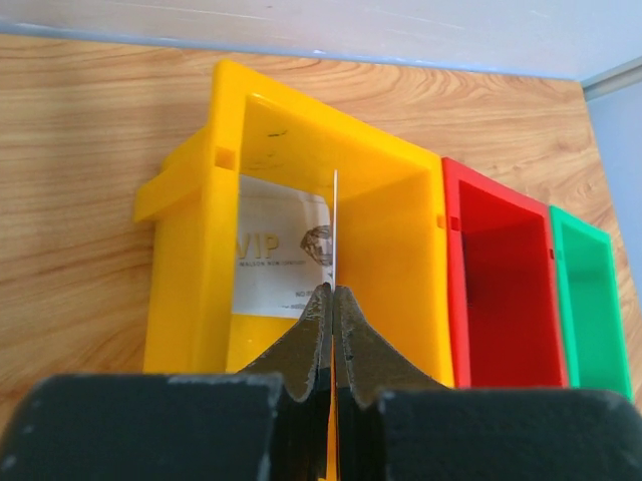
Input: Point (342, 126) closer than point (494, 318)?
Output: Yes
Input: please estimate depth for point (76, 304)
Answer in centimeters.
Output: About 17.1 cm
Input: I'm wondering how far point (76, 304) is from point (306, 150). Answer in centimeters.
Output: About 11.0 cm
